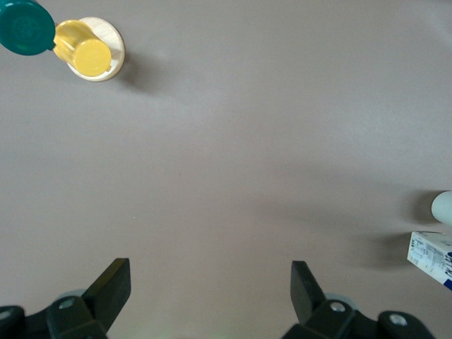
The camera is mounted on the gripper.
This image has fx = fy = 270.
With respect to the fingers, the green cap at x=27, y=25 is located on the left.
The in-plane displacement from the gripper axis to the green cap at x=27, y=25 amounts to 24.0 centimeters to the left and 22.9 centimeters up.
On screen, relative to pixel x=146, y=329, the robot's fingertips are higher.
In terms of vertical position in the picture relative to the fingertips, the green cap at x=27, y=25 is further up.
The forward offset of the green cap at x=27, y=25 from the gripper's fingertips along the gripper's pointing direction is 19.4 centimeters.
